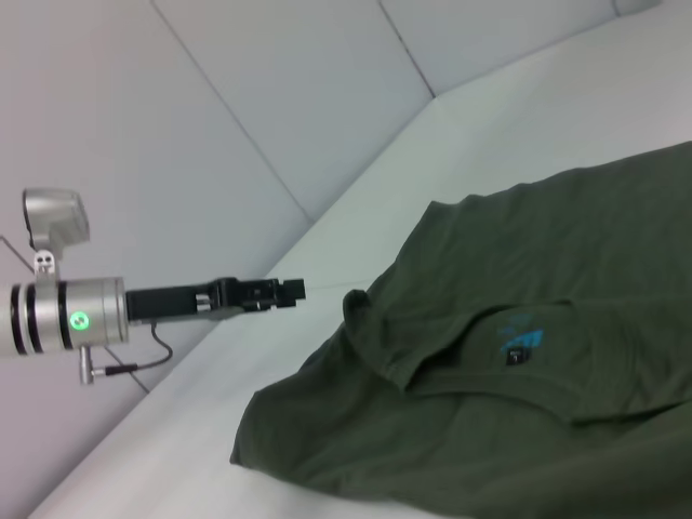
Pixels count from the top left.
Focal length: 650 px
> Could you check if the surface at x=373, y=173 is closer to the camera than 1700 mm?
Yep
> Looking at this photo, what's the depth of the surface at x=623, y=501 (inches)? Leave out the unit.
13
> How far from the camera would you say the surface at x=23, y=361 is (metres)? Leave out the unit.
0.87
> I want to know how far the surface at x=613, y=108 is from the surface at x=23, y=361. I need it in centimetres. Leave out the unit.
80
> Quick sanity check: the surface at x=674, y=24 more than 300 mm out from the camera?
Yep
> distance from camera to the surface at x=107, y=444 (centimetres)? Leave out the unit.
88
